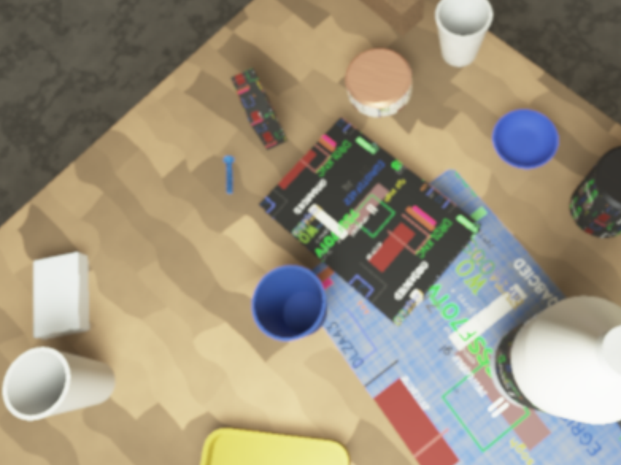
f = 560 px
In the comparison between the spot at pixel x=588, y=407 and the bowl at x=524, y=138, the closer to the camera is the spot at pixel x=588, y=407.
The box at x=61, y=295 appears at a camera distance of 712 mm.
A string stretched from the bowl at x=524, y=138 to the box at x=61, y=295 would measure 592 mm.
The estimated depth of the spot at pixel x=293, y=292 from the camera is 674 mm.
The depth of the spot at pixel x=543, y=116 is 659 mm.
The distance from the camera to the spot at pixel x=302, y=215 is 677 mm.
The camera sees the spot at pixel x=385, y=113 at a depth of 708 mm.
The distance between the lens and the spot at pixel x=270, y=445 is 642 mm.
